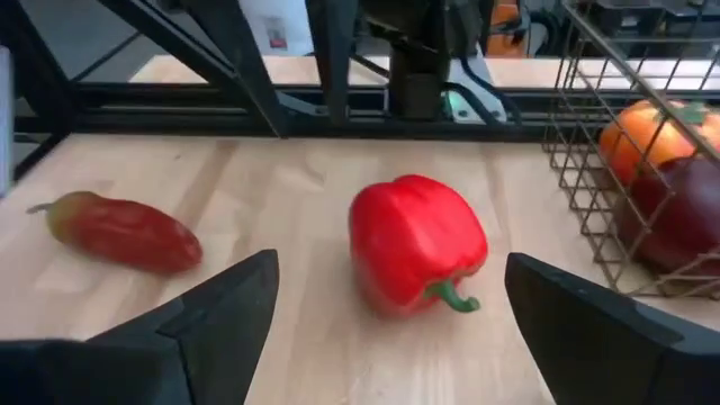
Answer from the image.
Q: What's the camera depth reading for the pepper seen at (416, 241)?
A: Approximately 18.6 cm.
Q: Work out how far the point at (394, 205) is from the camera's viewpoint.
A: That's 19.9 cm.
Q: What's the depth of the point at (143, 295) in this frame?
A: It's about 24.1 cm away.
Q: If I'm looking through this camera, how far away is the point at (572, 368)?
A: Estimated at 7.8 cm.
